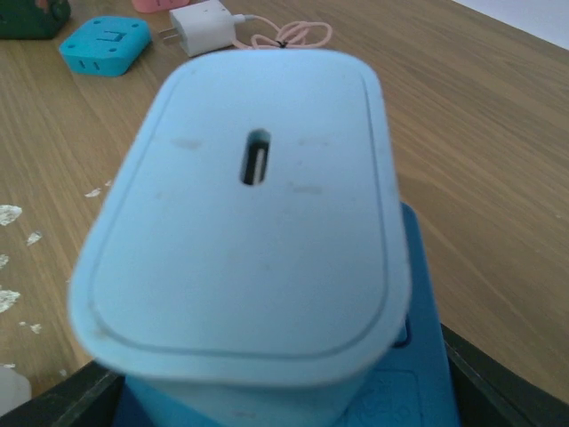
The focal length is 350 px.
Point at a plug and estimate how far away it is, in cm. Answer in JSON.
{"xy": [204, 26], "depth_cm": 27.7}
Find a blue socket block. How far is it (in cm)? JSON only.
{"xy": [108, 44], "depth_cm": 27.7}
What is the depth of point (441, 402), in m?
0.062
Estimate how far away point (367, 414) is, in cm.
6.0
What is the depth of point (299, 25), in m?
0.307
